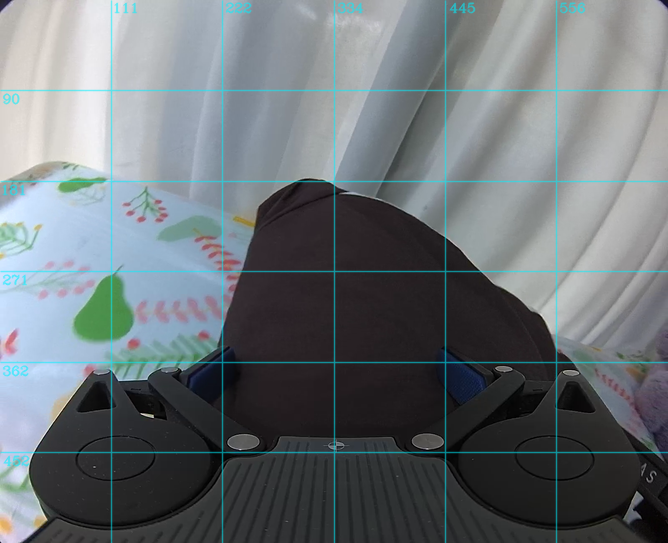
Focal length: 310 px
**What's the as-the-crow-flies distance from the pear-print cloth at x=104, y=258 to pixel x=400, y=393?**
Roughly 0.347 metres.

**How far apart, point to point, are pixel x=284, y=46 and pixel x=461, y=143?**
Roughly 0.257 metres.

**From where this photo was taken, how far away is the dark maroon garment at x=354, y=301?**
Roughly 0.150 metres.

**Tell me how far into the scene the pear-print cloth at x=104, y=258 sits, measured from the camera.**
Roughly 0.290 metres.

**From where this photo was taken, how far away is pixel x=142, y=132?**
Roughly 0.379 metres.

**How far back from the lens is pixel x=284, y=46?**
Roughly 0.294 metres.

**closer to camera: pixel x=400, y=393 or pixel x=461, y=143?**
Pixel x=400, y=393.

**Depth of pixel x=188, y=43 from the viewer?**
Roughly 0.281 metres.

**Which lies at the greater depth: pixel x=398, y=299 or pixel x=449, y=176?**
Pixel x=449, y=176.

